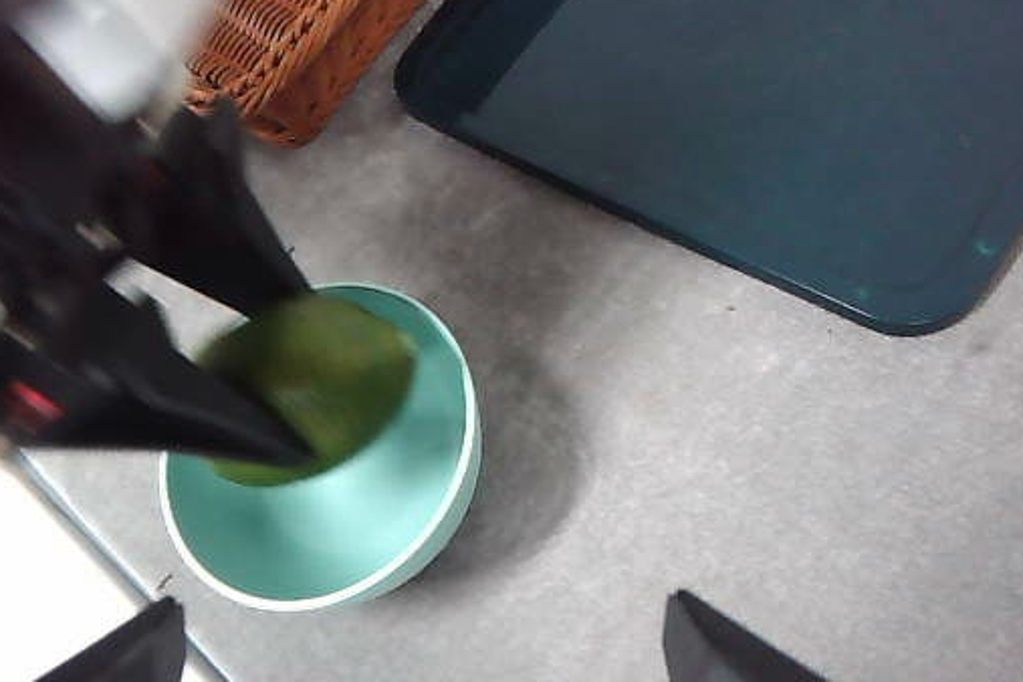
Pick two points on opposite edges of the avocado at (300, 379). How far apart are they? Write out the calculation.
True span ≈ 5.1 cm
Edges: (268, 314), (342, 462)
Span in pixels = √((342 - 268)² + (462 - 314)²) = 165 px
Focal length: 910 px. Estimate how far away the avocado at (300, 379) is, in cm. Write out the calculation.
Depth = focal length · true span / span in pixels = 910 · 5.1 / 165 = 28.1 cm
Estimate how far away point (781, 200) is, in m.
0.34
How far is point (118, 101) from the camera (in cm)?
20.5
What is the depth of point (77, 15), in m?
0.19
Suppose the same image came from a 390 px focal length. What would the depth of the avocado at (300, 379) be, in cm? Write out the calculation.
Depth = focal length · true span / span in pixels = 390 · 5.1 / 165 = 12.1 cm
